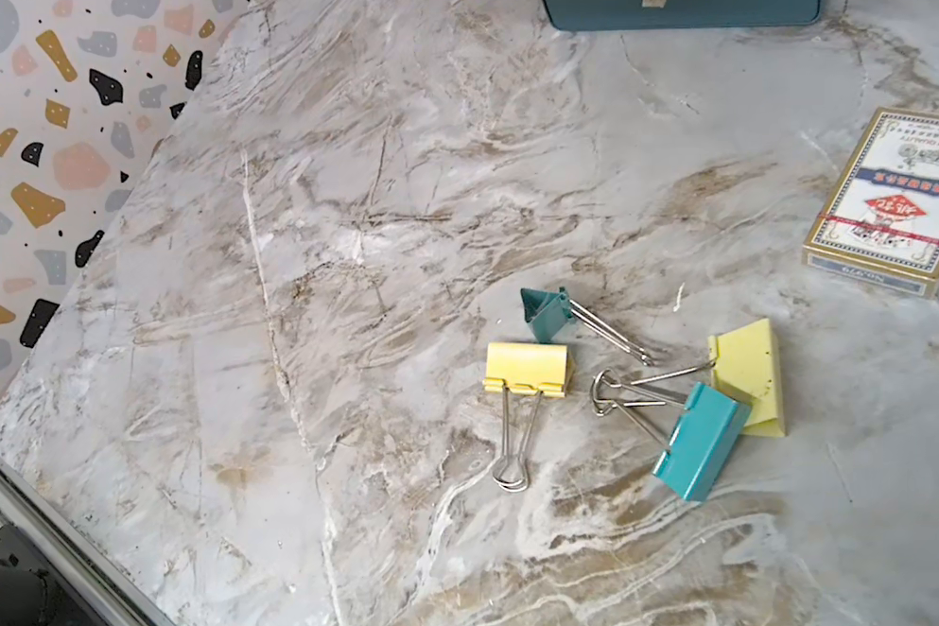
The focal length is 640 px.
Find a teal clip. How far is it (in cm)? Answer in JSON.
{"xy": [709, 426], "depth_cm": 30.6}
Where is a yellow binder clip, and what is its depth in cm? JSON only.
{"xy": [527, 367], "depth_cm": 37.7}
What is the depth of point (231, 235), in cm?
59.7
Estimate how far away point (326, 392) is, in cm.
46.3
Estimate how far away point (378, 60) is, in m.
0.60
